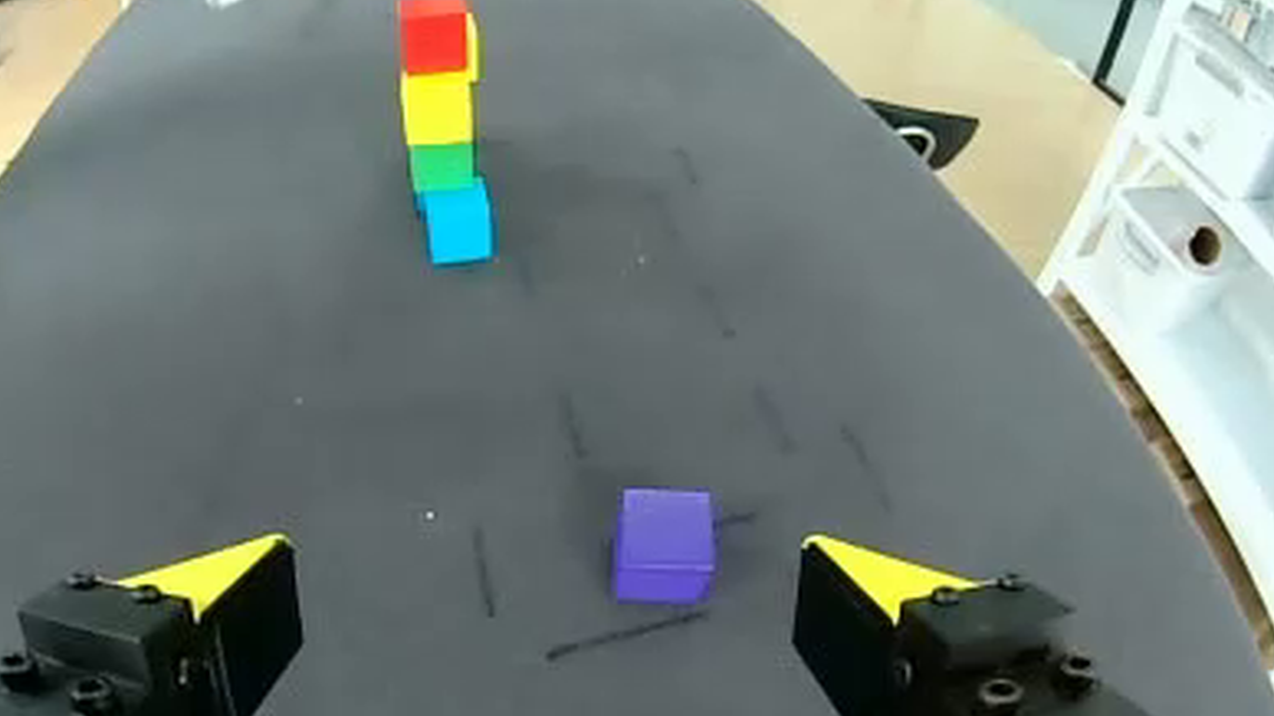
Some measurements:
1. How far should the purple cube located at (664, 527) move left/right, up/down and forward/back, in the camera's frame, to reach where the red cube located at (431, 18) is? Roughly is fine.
4 inches left; 8 inches up; 3 inches forward.
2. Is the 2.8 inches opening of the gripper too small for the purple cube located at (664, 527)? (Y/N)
N.
